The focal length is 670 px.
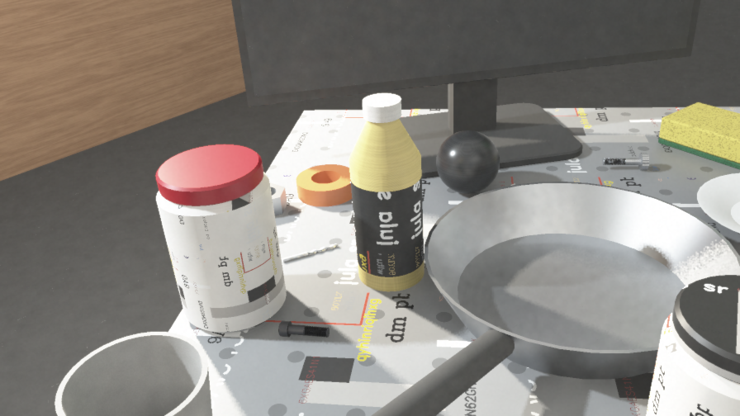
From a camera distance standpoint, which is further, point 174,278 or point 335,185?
point 174,278

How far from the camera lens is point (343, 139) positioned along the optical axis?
0.87 metres

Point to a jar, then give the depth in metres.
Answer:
(221, 237), 0.489 metres

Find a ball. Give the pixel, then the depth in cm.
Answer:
(467, 162), 67.6 cm

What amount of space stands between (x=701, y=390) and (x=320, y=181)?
1.631 feet

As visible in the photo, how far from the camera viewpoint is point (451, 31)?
0.76 meters

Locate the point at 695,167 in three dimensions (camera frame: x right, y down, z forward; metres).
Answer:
(0.359, -0.045, 0.739)

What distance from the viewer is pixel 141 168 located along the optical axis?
2723 millimetres

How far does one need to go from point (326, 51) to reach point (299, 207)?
0.590ft

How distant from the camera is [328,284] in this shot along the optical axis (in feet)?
1.93

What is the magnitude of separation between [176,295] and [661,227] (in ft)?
5.24

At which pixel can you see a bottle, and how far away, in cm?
(386, 198), 53.0 cm

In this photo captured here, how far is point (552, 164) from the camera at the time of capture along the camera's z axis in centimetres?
76.6

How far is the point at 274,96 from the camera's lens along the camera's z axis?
2.511 feet

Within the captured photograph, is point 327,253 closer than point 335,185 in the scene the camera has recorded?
Yes

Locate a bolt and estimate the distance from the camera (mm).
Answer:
(634,161), 735 mm

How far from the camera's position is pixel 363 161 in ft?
1.72

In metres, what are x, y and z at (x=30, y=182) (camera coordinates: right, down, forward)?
(-1.354, -0.100, 2.672)

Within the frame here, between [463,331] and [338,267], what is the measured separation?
14.2 cm

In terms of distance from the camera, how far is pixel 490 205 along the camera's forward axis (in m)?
0.62

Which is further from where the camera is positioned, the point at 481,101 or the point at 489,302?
the point at 481,101
